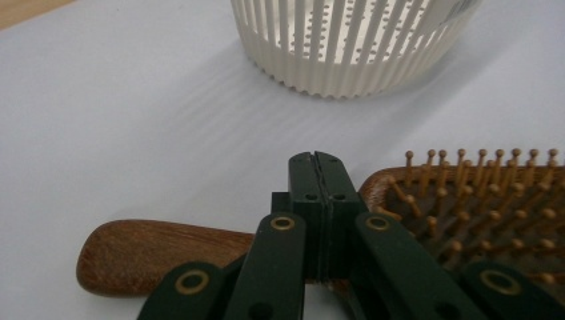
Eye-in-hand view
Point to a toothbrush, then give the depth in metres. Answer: Toothbrush not found
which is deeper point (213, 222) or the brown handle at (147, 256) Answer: point (213, 222)
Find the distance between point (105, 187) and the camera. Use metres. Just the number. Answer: 0.15
